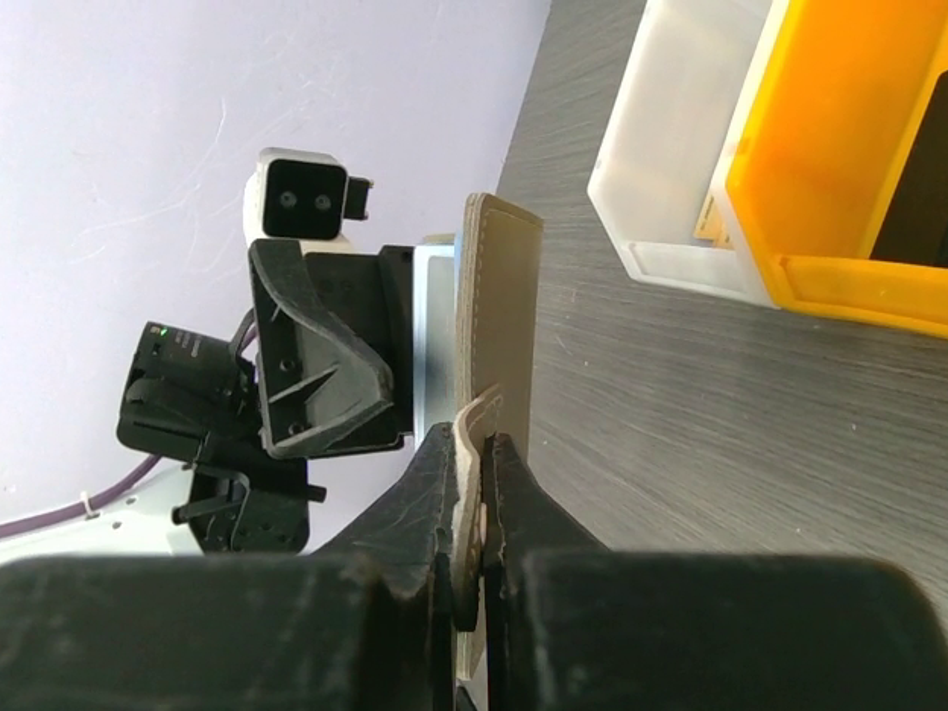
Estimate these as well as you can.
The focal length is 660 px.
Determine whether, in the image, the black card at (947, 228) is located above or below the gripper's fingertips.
above
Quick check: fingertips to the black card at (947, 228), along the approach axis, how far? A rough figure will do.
12 centimetres
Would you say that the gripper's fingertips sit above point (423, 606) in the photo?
yes
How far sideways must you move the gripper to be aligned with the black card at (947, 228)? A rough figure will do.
18 centimetres to the right
